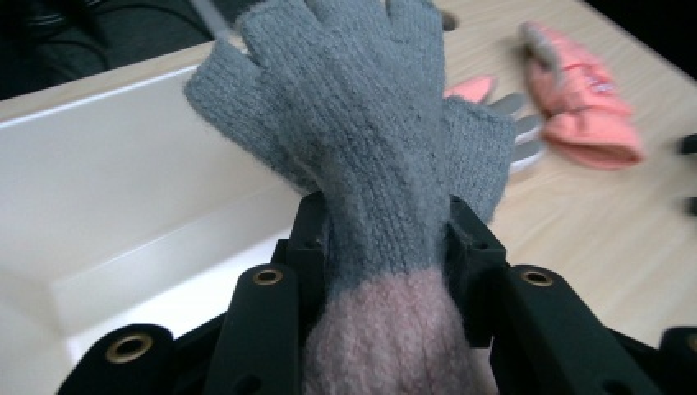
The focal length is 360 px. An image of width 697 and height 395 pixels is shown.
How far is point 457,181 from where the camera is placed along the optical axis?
0.399 feet

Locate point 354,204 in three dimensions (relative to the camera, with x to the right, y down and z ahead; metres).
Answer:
(0.002, 0.002, 0.087)

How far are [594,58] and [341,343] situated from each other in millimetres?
499

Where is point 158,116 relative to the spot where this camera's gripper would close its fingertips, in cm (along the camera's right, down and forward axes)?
(-12.4, -5.5, 10.1)

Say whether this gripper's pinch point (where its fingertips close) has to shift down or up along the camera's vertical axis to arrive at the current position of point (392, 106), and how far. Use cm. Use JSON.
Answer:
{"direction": "up", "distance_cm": 3.1}

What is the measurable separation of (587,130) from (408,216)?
36.3 centimetres

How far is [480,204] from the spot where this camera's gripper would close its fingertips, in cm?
3.5

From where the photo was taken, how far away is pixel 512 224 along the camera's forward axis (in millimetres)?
340

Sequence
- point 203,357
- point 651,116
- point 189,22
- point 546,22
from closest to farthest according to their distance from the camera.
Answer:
1. point 203,357
2. point 651,116
3. point 546,22
4. point 189,22

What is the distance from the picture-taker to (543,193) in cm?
36.3

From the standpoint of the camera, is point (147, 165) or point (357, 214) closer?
point (357, 214)

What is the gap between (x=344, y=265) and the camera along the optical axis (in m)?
0.084

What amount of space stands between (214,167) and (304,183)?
19.3 centimetres

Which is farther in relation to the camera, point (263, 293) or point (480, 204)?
point (480, 204)

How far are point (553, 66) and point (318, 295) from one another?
43.8 centimetres

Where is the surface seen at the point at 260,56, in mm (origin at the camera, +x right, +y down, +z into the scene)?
(-24, -39, 99)

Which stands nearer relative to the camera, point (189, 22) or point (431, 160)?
point (431, 160)

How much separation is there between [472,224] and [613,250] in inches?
13.46

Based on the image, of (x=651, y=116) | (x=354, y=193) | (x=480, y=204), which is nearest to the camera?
(x=354, y=193)

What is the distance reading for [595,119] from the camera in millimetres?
362

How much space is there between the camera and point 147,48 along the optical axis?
1274 mm

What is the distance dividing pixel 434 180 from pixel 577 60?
0.420 metres

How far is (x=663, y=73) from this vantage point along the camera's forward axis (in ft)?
1.610

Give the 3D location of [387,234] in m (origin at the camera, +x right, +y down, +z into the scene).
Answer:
(0.009, 0.009, 0.084)

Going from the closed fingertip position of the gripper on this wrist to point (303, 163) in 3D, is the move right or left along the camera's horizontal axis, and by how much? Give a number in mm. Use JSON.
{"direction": "left", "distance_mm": 22}

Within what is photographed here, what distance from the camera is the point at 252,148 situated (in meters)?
0.096

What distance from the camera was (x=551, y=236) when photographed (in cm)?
33.9
